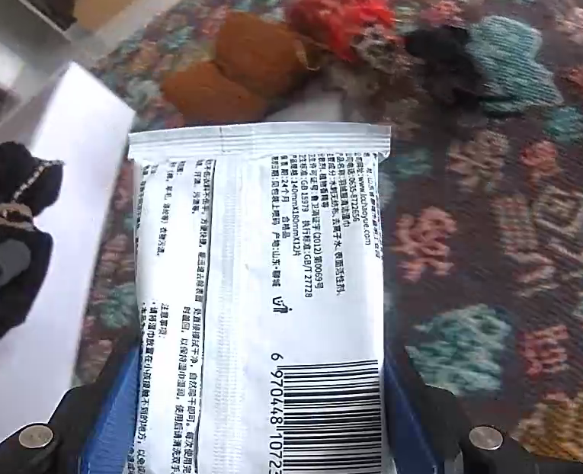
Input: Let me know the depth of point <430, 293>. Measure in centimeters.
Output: Looks like 22.8 cm.
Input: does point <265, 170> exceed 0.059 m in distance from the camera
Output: yes
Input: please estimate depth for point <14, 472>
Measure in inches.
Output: That's 2.4 in.
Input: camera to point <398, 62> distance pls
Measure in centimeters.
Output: About 31.2 cm.
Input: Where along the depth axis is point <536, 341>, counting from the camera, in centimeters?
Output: Approximately 18.7 cm.
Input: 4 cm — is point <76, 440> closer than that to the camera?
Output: no
